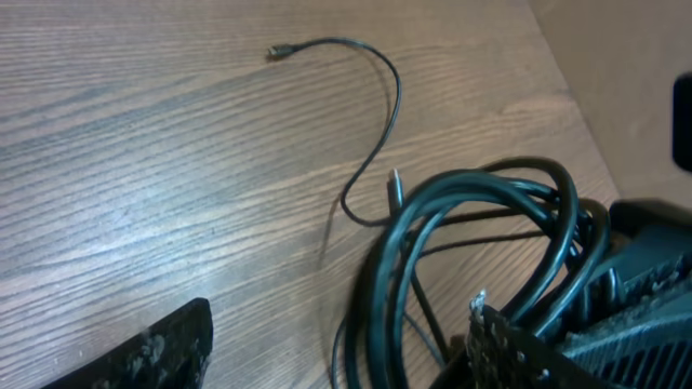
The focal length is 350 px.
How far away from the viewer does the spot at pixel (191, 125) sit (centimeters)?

~31 cm

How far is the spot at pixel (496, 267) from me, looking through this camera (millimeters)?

~458 mm

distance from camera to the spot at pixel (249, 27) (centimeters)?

~37 cm

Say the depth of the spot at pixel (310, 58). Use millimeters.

~394 mm

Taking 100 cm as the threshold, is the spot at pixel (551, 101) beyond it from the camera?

No

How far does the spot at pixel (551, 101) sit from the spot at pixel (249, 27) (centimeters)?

~56 cm

